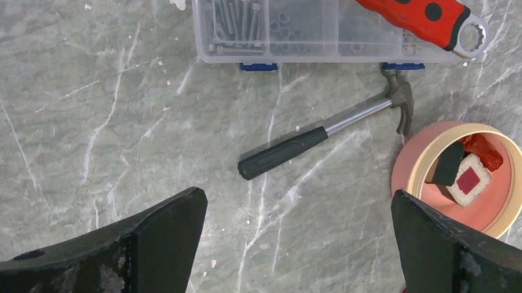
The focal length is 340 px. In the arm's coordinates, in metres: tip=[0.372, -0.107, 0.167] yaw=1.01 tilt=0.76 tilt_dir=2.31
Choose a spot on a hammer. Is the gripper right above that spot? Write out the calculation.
Hammer: at (276, 155)
Where the gripper would land: (260, 147)
Gap right in the image ≈ 0.012 m
Gap up in the image ≈ -0.006 m
Image right, in the arm's axes = (cos(yaw), sin(yaw)) = (cos(1.01), sin(1.01)) = (0.532, 0.847)
Image up, in the arm's axes = (-sin(yaw), cos(yaw)) = (-0.847, 0.532)
Move = gap right × image right + gap up × image up = 0.012 × (0.532, 0.847) + (-0.006) × (-0.847, 0.532) = (0.011, 0.007) m
New position = tip + move = (0.372, -0.107) + (0.011, 0.007) = (0.383, -0.100) m
Length of the move = √(0.011² + 0.007²) = 0.013 m
Lined up (within 0.02 m)? 0.013 < 0.02, so yes
